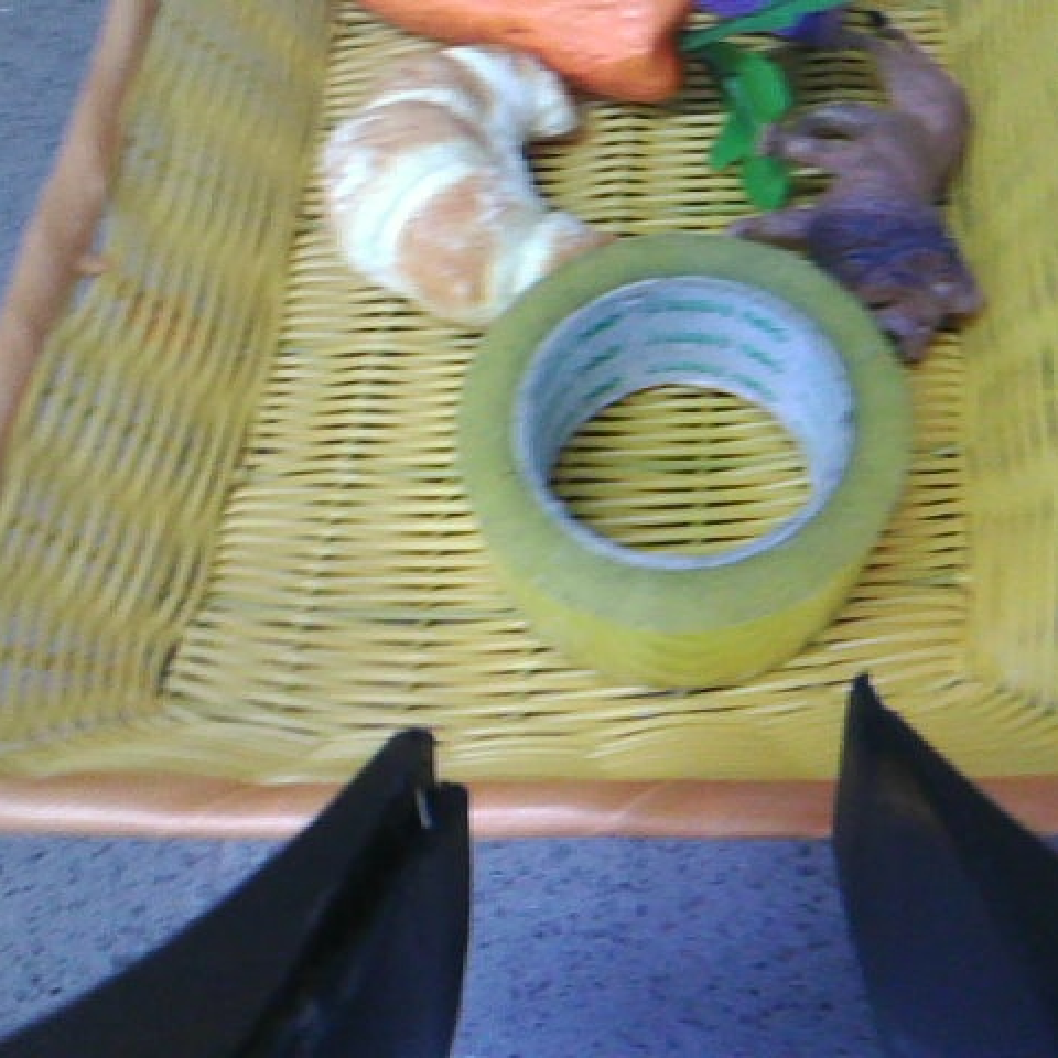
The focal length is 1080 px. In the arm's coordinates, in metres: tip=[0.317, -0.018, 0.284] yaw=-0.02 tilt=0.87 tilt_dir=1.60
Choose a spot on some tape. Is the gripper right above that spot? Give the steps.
Tape: at (741, 318)
Where the gripper would land: (696, 975)
Gap right in the image ≈ 0.020 m
Gap up in the image ≈ 0.155 m
Image right, in the arm's axes = (cos(yaw), sin(yaw)) = (cos(-0.02), sin(-0.02)) = (1.000, -0.020)
Image up, in the arm's axes = (-sin(yaw), cos(yaw)) = (0.020, 1.000)
Move = gap right · image right + gap up · image up = 0.020 · (1.000, -0.020) + 0.155 · (0.020, 1.000) = (0.023, 0.155) m
New position = tip + move = (0.317, -0.018) + (0.023, 0.155) = (0.340, 0.137) m
Length of the move = √(0.023² + 0.155²) = 0.157 m
Lined up (within 0.02 m)? 0.157 ≥ 0.02, so no
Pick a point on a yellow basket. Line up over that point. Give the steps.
Yellow basket: at (206, 571)
Where the gripper would land: (696, 975)
Gap right in the image ≈ -0.130 m
Gap up in the image ≈ 0.102 m
Image right, in the arm's axes = (cos(yaw), sin(yaw)) = (cos(-0.02), sin(-0.02)) = (1.000, -0.020)
Image up, in the arm's axes = (-sin(yaw), cos(yaw)) = (0.020, 1.000)
Move = gap right · image right + gap up · image up = -0.130 · (1.000, -0.020) + 0.102 · (0.020, 1.000) = (-0.128, 0.105) m
New position = tip + move = (0.317, -0.018) + (-0.128, 0.105) = (0.189, 0.087) m
Length of the move = √((-0.128)² + 0.105²) = 0.166 m
Lined up to begin with (within 0.02 m)? 0.166 ≥ 0.02, so no
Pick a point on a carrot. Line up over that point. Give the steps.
Carrot: at (613, 45)
Where the gripper would land: (696, 975)
Gap right in the image ≈ -0.015 m
Gap up in the image ≈ 0.277 m
Image right, in the arm's axes = (cos(yaw), sin(yaw)) = (cos(-0.02), sin(-0.02)) = (1.000, -0.020)
Image up, in the arm's axes = (-sin(yaw), cos(yaw)) = (0.020, 1.000)
Move = gap right · image right + gap up · image up = -0.015 · (1.000, -0.020) + 0.277 · (0.020, 1.000) = (-0.009, 0.277) m
New position = tip + move = (0.317, -0.018) + (-0.009, 0.277) = (0.308, 0.259) m
Length of the move = √((-0.009)² + 0.277²) = 0.277 m
Lined up to begin with (within 0.02 m)? 0.277 ≥ 0.02, so no
